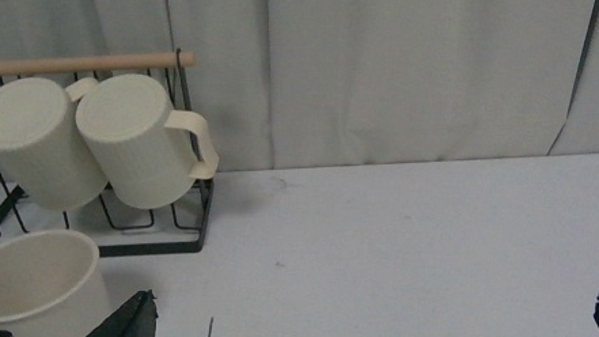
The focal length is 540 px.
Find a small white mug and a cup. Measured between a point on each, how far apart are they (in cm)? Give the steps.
Small white mug: at (37, 288), depth ≈ 41.8 cm
Cup: at (22, 124), depth ≈ 42.3 cm
Gap across the image ≈ 12.9 cm
Depth gap = 42.3 − 41.8 = 0.5 cm
Total distance = √(gap across the image² + depth gap²) = √(12.9² + 0.5²) = 12.9 cm
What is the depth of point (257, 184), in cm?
63.5
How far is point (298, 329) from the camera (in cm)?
43.8
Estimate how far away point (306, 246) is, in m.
0.531
